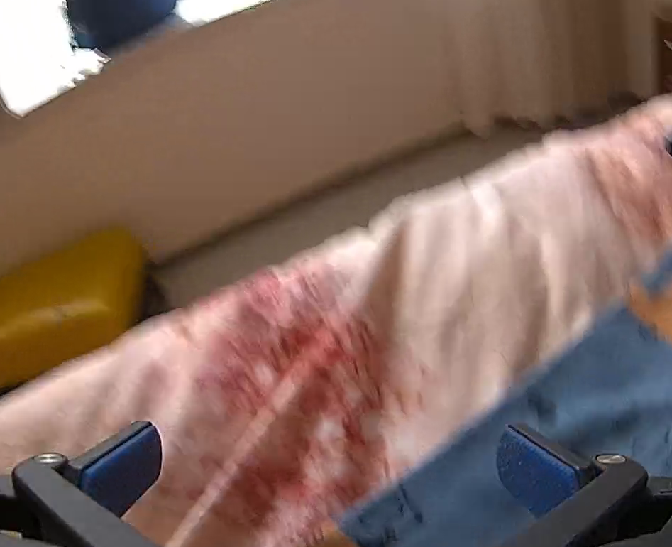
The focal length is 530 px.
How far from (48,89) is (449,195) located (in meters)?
1.321

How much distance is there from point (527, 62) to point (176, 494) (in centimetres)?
154.9

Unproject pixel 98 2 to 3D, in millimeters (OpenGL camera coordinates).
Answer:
(-652, 756, -1212)

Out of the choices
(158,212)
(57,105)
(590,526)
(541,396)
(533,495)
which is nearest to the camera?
(590,526)

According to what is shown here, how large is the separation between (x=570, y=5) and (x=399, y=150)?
2.430ft

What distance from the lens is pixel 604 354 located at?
205 mm

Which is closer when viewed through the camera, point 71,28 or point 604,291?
point 604,291

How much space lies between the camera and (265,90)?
1.426m

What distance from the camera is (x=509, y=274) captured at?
0.838 feet

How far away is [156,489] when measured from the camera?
0.673 feet

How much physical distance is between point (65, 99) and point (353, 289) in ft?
4.271

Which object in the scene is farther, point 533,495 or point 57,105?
point 57,105

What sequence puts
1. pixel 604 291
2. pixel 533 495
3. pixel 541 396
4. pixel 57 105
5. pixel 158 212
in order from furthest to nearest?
1. pixel 158 212
2. pixel 57 105
3. pixel 604 291
4. pixel 541 396
5. pixel 533 495

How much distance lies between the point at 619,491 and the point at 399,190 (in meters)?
1.497

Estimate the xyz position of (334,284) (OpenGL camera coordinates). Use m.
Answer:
(-0.001, -0.006, -0.270)

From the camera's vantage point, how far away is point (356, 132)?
1.581 metres

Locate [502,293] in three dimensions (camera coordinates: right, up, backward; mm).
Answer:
(81, -9, -248)

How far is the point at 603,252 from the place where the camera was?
9.97 inches

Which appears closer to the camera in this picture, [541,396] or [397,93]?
[541,396]

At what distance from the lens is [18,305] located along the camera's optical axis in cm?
117.3

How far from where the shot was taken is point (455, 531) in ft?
0.544

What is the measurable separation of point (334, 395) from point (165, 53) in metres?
1.320

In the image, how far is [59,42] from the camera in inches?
56.64
